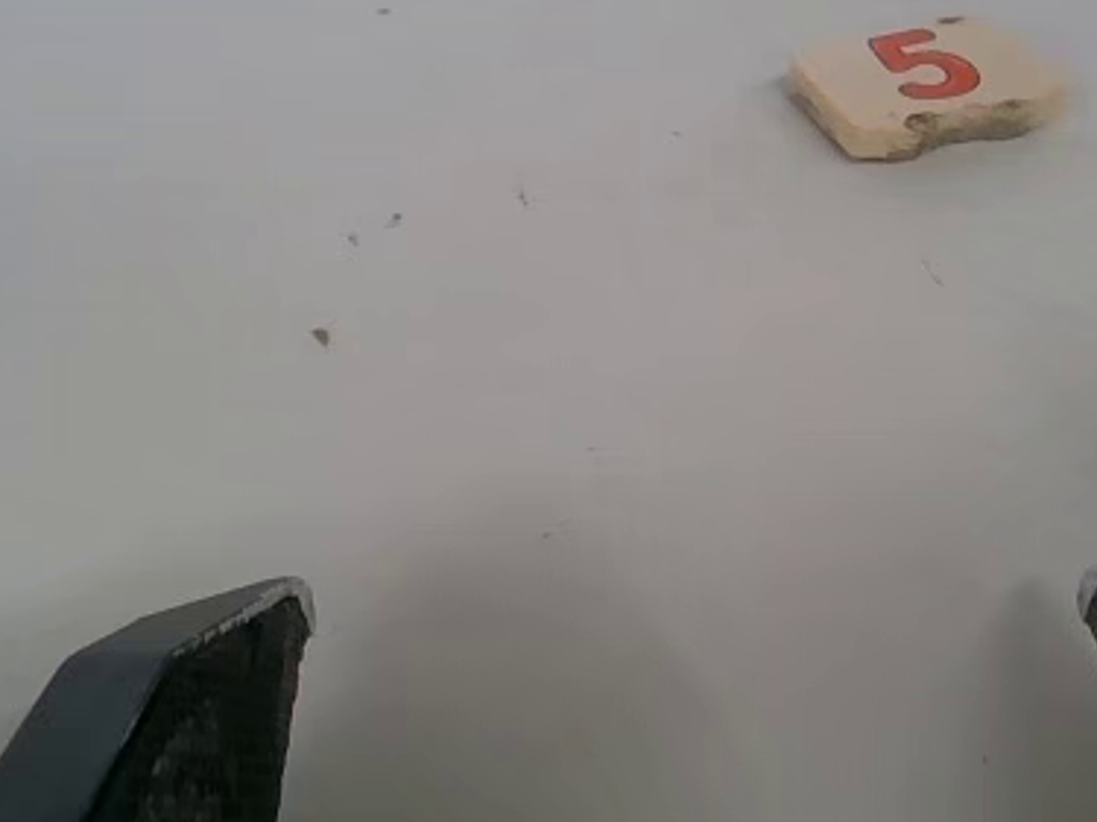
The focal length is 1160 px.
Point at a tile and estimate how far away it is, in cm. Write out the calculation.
Pixel: (917, 92)
Opposite edges: (809, 113), (1044, 63)
Apparent span = sqrt((1044 - 809)**2 + (113 - 63)**2) = 240 px
Real span ~ 3.9 cm
Depth = focal length * real span / apparent span = 1160 * 3.9 / 240 = 18.9 cm
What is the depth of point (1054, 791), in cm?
10.2
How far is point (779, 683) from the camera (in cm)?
11.1
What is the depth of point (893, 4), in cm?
21.1
